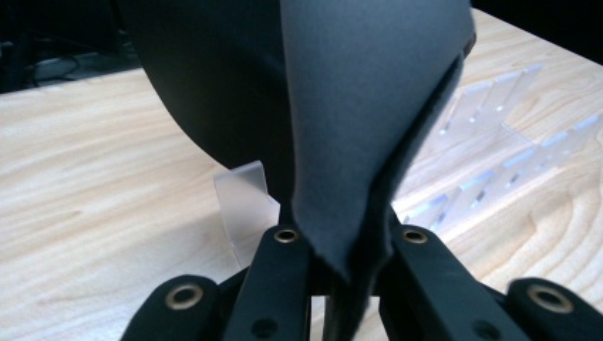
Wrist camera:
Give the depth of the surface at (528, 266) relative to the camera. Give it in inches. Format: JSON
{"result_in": 9.6}
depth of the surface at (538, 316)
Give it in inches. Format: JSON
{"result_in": 2.1}
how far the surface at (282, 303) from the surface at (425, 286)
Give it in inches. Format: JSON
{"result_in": 1.1}
